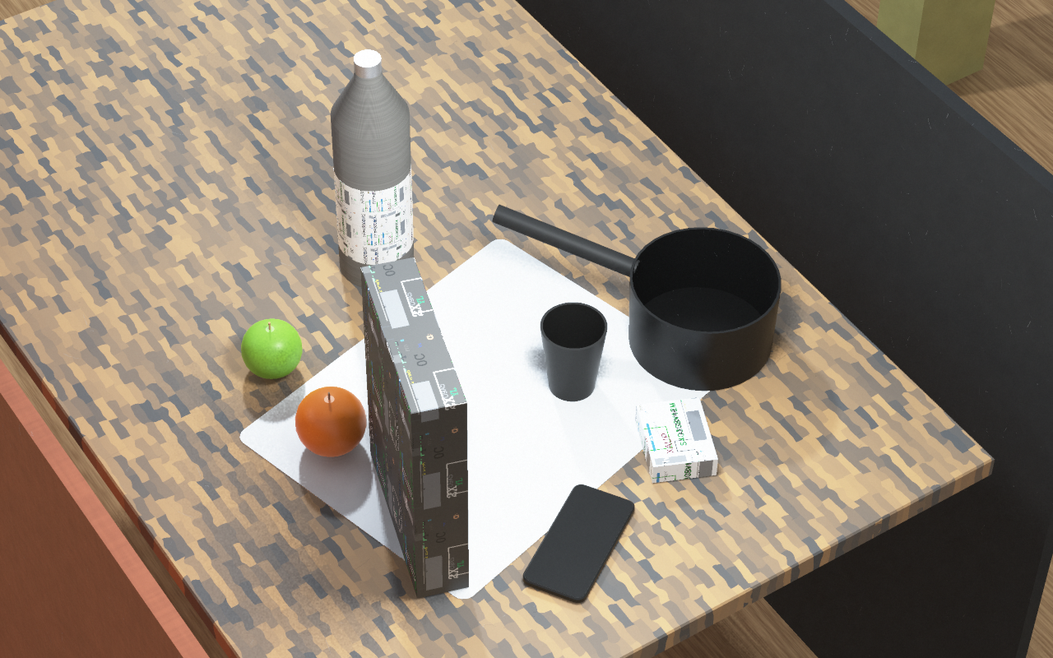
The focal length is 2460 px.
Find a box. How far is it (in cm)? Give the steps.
Location: (416, 426)
Opposite edges: (409, 258), (427, 595)
Size in the image = √((427 - 409)² + (595 - 258)²) = 337 px
Real size ≈ 35.2 cm
Distance from the camera = focal length × real size / size in the image = 2460 × 35.2 / 337 = 256.9 cm
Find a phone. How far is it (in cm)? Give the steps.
Location: (578, 543)
Opposite edges: (550, 527), (607, 558)
Size in the image = √((607 - 550)² + (558 - 527)²) = 65 px
Real size ≈ 7.1 cm
Distance from the camera = focal length × real size / size in the image = 2460 × 7.1 / 65 = 268.7 cm
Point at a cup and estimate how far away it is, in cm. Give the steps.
Location: (572, 349)
Opposite edges: (570, 302), (584, 398)
Size in the image = √((584 - 570)² + (398 - 302)²) = 97 px
Real size ≈ 10.9 cm
Distance from the camera = focal length × real size / size in the image = 2460 × 10.9 / 97 = 276.4 cm
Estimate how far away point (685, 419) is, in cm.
269.3
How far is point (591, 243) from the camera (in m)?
2.776
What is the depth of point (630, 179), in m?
3.008
